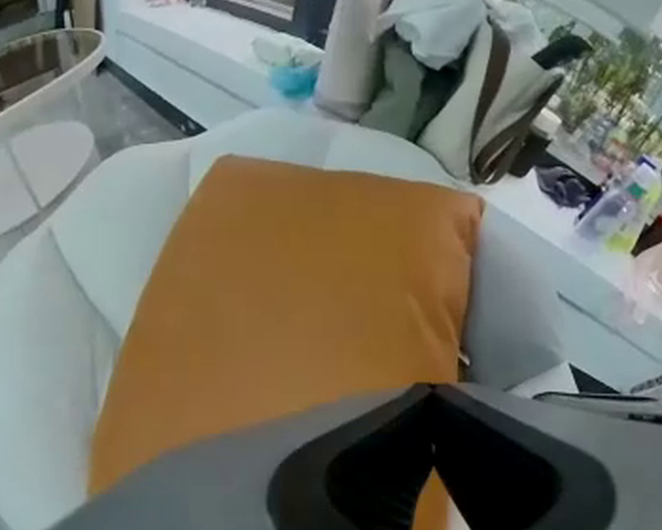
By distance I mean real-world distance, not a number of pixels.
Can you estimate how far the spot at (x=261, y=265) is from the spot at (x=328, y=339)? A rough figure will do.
4 inches.
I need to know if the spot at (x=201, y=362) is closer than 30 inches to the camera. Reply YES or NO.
YES.
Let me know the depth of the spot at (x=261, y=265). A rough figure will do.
12 inches.
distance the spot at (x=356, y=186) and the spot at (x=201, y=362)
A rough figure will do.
10 inches.
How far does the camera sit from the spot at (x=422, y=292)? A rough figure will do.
11 inches.
